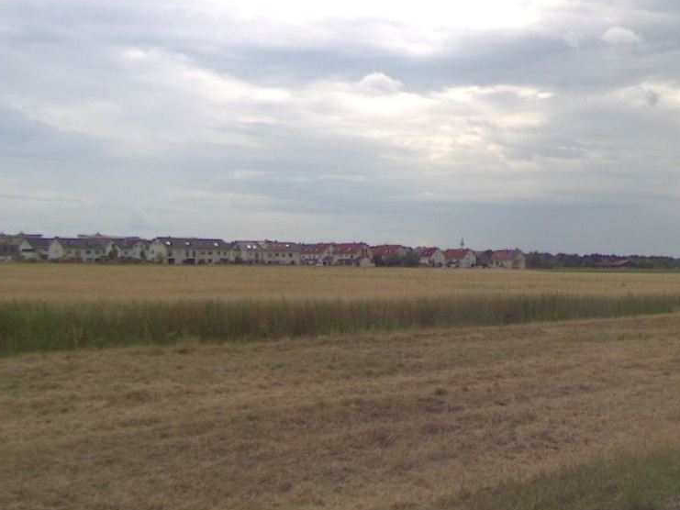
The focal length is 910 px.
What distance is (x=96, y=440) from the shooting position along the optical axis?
8.80 metres

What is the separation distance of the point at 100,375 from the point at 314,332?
8.91 meters

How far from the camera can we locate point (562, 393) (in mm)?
12436

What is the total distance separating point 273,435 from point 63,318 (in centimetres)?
1071

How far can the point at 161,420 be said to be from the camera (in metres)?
10.1

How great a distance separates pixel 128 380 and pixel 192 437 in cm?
475

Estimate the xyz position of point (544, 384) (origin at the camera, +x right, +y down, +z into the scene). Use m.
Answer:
(2.97, 1.81, 12.89)

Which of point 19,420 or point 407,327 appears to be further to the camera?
point 407,327

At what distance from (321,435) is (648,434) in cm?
320

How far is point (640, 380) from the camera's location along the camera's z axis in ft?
45.1

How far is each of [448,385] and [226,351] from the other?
5.46m

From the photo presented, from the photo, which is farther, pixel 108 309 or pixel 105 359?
pixel 108 309

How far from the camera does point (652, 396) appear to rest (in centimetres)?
1164

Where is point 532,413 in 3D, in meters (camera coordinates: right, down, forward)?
(2.17, 1.72, 9.99)

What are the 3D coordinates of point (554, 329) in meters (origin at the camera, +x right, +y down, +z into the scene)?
(5.75, 1.93, 23.76)

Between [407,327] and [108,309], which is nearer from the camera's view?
[108,309]

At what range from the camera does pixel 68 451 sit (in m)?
8.44

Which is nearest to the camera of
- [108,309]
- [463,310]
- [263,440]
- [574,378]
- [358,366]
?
[263,440]

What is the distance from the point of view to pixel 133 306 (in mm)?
19626

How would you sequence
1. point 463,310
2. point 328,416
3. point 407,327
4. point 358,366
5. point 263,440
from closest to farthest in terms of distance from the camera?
point 263,440
point 328,416
point 358,366
point 407,327
point 463,310

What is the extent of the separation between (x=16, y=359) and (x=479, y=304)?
1555 cm

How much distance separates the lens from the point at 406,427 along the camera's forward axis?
892 cm

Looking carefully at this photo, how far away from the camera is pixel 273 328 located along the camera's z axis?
21.8 meters
